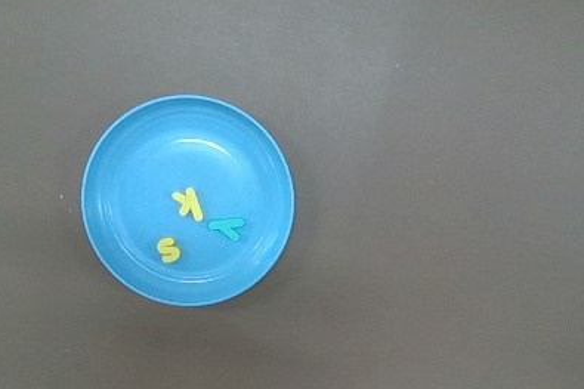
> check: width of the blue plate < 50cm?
Yes
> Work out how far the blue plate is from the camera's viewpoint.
54.6cm
